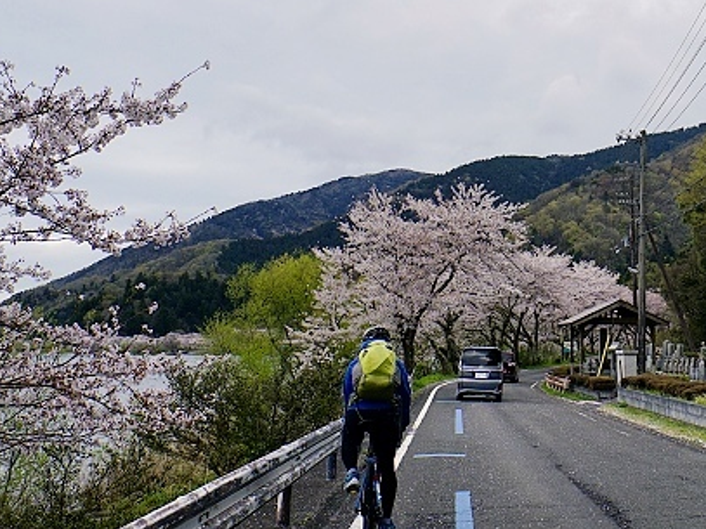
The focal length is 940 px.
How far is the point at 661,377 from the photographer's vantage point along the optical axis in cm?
2790

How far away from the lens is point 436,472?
12.3m

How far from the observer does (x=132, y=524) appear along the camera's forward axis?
15.6 feet

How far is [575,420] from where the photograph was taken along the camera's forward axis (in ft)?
75.3

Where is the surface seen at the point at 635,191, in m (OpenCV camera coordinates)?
(11.69, -3.02, 38.65)

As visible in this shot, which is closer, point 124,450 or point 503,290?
point 124,450

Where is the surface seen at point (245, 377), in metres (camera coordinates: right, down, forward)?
(-1.77, 1.85, 15.58)

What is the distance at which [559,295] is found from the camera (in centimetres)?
6531

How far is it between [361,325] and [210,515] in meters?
38.3

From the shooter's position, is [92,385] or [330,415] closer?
[92,385]

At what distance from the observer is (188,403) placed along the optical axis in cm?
1382

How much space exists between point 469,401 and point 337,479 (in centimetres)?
2035

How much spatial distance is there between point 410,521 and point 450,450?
6.86 meters

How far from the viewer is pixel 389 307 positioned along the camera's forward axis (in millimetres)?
44982

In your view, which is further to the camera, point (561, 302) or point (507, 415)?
point (561, 302)

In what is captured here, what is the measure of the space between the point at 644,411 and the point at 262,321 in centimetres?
3578

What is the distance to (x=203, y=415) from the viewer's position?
14223 mm

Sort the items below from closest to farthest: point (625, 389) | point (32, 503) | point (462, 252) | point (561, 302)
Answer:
point (32, 503) → point (625, 389) → point (462, 252) → point (561, 302)

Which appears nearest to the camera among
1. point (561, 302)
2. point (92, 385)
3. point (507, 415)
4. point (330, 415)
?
point (92, 385)

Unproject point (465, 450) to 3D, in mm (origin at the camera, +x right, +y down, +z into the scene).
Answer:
(1826, 2993, 15351)

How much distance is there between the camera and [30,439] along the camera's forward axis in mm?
7467

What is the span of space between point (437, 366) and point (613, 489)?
166 feet

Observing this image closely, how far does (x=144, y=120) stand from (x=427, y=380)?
41173mm
